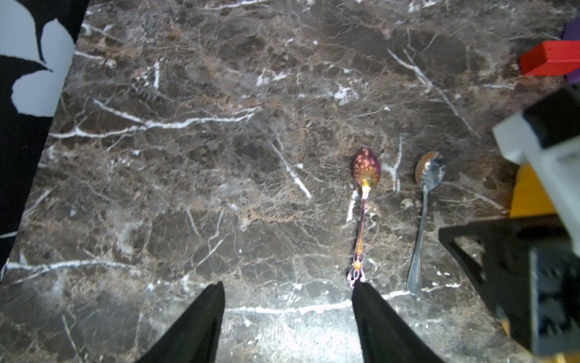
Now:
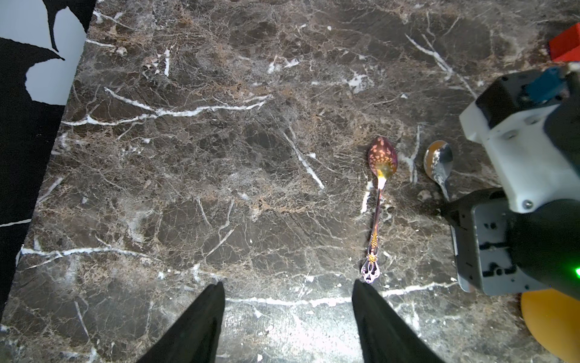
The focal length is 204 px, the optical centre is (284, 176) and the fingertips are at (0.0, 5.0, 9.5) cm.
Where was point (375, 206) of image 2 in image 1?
[360, 214]
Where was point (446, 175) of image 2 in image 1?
[434, 185]
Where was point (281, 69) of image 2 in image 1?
[269, 82]
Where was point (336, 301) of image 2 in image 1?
[323, 308]
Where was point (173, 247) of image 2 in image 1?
[163, 258]
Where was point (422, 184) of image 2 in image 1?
[405, 192]
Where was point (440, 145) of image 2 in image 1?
[431, 156]
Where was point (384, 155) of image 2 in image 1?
[368, 165]
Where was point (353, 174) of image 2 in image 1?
[339, 183]
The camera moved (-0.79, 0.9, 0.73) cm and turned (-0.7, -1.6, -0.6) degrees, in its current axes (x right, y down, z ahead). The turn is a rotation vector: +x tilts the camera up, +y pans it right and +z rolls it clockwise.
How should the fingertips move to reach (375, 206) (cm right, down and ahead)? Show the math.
Same point in image 1: (360, 214)
Lens distortion: small
Corrected for the turn = (360, 214) rotated by (0.7, 1.6, 0.6) degrees = (366, 213)
Shift in x = 366 - 375 = -9 px, too small to triangulate
Estimated depth ≈ 25.0 cm
Right of the camera ≈ 11.2 cm
Down from the camera ≈ 3.4 cm
Offset = (right, down, depth) - fingertips = (11.2, 3.4, 25.0) - (0.0, 5.0, 9.5) = (11.2, -1.6, 15.5) cm
Between the fingers? no
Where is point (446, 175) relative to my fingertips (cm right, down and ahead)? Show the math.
Same point in image 1: (434, 185)
Lens distortion: small, but non-square pixels can throw off triangulation
Estimated depth ≈ 24.5 cm
Right of the camera ≈ 19.6 cm
Down from the camera ≈ 0.0 cm
Offset = (right, down, depth) - fingertips = (19.6, 0.0, 24.5) - (0.0, 5.0, 9.5) = (19.6, -5.0, 15.0) cm
Between the fingers? no
